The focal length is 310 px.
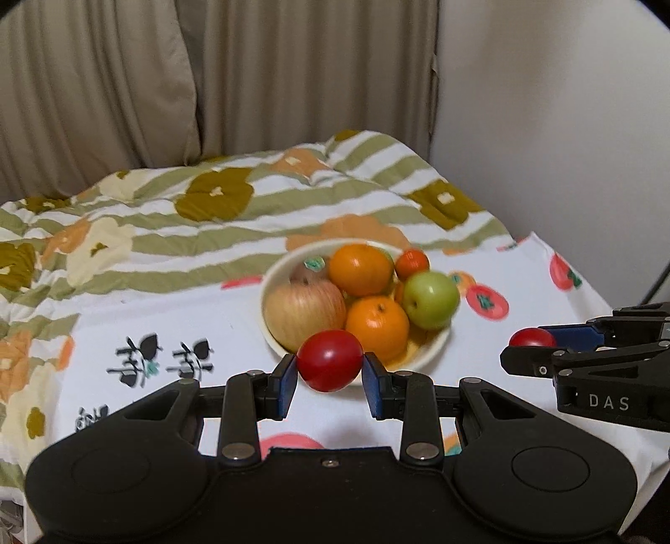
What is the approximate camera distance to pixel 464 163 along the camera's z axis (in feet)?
3.71

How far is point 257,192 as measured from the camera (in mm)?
825

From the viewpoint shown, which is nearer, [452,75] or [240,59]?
[240,59]

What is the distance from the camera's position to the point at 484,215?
0.75 metres

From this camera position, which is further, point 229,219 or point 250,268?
point 229,219

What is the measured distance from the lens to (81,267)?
26.35 inches

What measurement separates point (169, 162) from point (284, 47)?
2.109 ft

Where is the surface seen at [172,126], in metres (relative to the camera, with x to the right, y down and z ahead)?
(-0.572, -0.599, 0.918)

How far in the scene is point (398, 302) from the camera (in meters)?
0.30

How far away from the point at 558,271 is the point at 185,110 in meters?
1.16

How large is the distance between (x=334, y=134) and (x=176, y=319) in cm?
120.0

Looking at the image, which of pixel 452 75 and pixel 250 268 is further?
pixel 452 75

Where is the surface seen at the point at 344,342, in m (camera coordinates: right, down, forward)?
(0.006, 0.024, 0.143)

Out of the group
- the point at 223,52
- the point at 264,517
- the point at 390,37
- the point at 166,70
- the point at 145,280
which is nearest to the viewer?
the point at 264,517

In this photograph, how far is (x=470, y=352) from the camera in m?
0.30

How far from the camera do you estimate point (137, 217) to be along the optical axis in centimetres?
79.6

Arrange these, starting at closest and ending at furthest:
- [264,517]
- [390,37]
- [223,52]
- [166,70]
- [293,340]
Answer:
[264,517], [293,340], [166,70], [223,52], [390,37]

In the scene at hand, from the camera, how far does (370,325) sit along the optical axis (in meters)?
0.27

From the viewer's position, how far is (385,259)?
0.29 metres

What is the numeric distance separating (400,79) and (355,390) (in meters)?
1.36

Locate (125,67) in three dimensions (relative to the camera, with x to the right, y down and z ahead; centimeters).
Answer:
(-75.9, -82.9, 74.1)

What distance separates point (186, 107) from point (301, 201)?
58.9cm

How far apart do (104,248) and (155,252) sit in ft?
0.67
